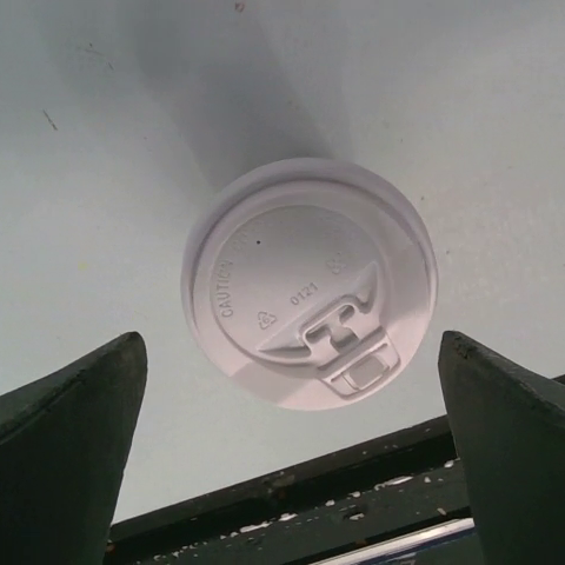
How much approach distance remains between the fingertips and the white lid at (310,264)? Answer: 0.03 m in the pointing direction.
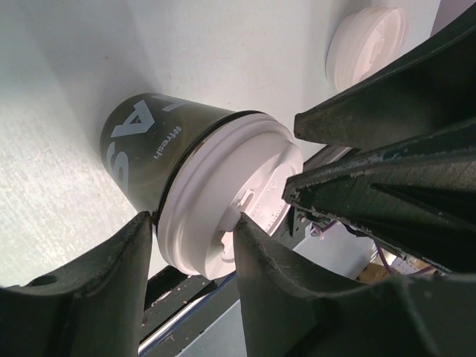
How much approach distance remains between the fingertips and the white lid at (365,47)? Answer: 0.22 m in the pointing direction.
